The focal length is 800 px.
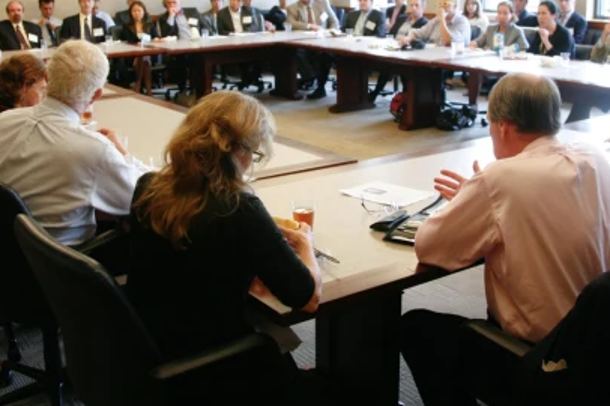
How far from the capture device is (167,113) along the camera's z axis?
176 inches

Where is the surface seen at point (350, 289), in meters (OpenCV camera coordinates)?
(0.11, 0.21, 2.01)

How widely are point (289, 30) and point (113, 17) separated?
238cm

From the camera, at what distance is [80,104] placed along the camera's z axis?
267cm

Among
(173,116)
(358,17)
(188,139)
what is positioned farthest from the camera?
(358,17)

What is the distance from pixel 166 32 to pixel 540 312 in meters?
8.31

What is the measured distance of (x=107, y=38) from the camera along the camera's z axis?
913 cm

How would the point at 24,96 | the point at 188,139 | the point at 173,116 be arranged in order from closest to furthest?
the point at 188,139
the point at 24,96
the point at 173,116

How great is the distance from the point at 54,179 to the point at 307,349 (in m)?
1.21

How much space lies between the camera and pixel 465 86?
9616mm

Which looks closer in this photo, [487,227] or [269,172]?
[487,227]

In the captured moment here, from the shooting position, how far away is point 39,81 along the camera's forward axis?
10.2ft

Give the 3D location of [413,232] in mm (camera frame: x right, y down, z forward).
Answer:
(317, 83, 2349)

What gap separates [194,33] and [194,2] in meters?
2.21

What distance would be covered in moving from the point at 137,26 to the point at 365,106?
292 centimetres

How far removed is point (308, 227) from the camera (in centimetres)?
222

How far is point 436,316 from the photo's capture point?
225 centimetres

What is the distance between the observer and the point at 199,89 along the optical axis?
835 cm

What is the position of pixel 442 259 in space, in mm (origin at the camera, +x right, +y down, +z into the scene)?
(354, 143, 2086)

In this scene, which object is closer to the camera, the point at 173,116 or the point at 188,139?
the point at 188,139

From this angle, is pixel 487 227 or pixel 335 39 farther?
pixel 335 39

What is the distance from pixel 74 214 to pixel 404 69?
5158mm

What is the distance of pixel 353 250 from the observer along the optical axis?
2277 mm
